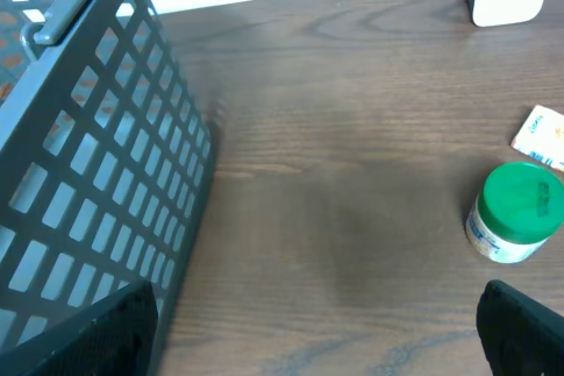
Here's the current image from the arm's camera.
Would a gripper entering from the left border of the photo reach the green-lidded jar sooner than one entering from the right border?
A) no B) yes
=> A)
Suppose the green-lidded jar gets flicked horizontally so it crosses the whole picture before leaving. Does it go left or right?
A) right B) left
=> B)
